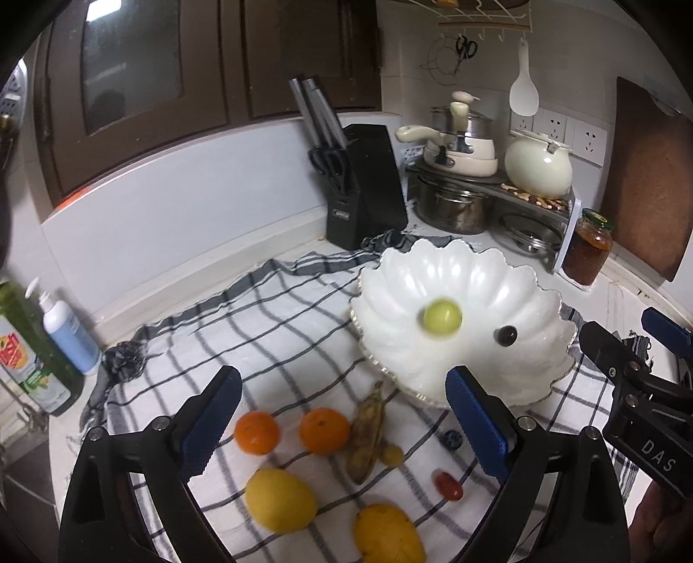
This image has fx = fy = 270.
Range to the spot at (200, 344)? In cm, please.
33.6 cm
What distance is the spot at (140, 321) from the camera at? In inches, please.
14.4 in
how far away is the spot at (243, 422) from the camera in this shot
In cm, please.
21.9 cm
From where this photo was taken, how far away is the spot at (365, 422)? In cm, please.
22.8 cm
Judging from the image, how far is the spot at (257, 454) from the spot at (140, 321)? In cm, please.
32.9 cm
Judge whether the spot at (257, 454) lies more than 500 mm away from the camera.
Nope
